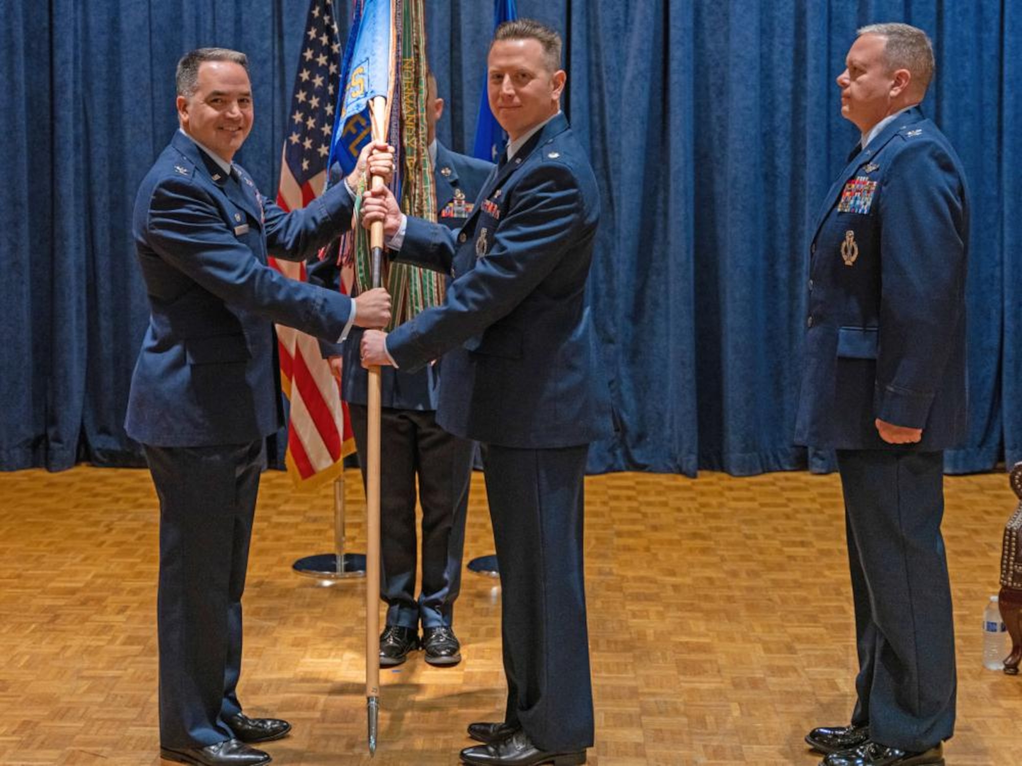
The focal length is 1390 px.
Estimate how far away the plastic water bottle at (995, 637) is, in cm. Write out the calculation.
Opposite edges: (994, 595), (997, 670)
True size ≈ 21.7 cm
Apparent size = √((997 − 994)² + (670 − 595)²) = 75 px
Distance = focal length × true size ÷ apparent size = 1390 × 21.7 ÷ 75 = 402.2 cm
